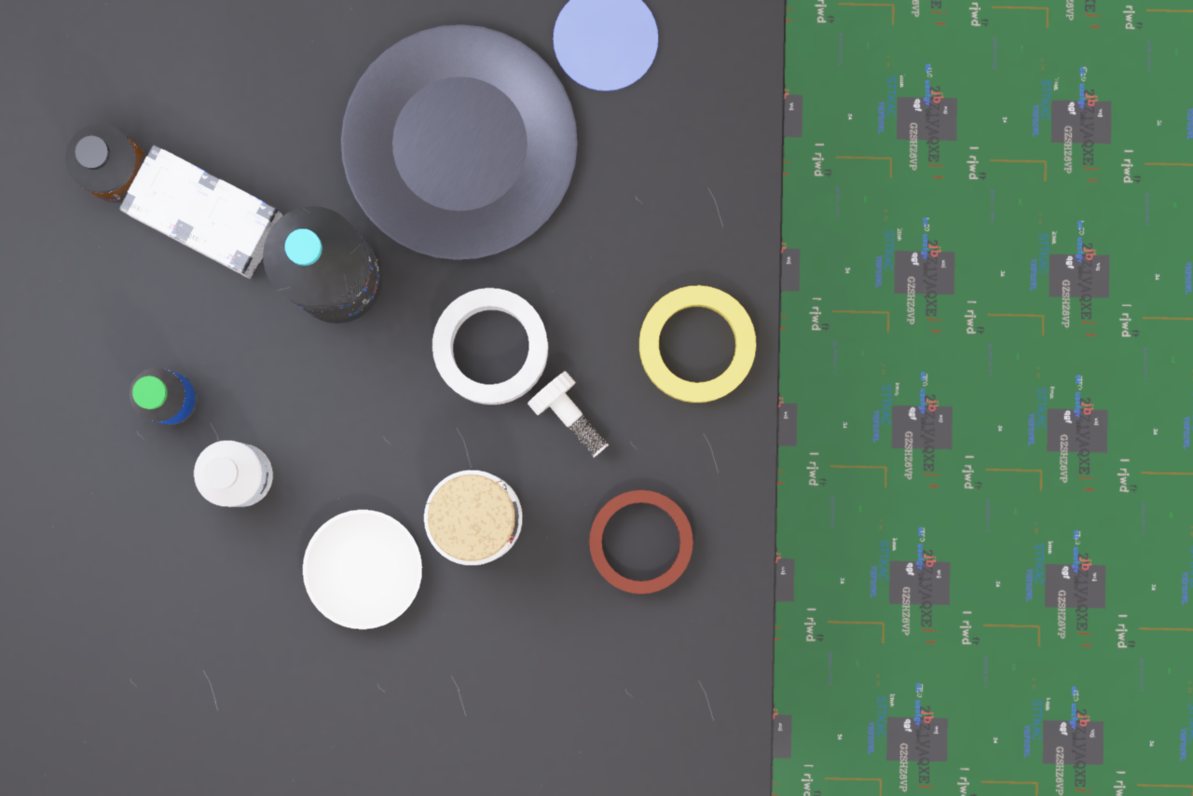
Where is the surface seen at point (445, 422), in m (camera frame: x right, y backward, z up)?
(-0.147, -2.624, -0.024)

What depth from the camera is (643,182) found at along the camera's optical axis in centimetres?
263.4

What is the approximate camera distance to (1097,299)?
3.571 meters

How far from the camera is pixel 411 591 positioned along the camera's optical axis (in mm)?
2590

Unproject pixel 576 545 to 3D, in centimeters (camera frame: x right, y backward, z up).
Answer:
(-1.9, -261.8, -14.3)

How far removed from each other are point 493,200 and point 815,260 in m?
1.022

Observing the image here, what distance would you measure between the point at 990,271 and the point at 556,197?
110.8 cm

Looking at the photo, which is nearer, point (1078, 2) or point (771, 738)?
point (771, 738)

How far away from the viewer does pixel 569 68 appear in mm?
2635

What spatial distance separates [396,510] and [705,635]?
1.060ft

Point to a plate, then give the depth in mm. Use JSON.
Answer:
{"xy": [459, 142], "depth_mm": 2632}

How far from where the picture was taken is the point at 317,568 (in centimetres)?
260.1

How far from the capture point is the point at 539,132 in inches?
103.45

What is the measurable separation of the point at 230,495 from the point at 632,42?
1.940 ft

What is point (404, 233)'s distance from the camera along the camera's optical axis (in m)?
2.617

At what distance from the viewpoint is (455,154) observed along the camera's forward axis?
8.633 feet

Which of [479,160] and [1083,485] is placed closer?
[479,160]

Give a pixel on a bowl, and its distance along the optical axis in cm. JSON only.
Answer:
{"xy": [362, 569], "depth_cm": 261.3}
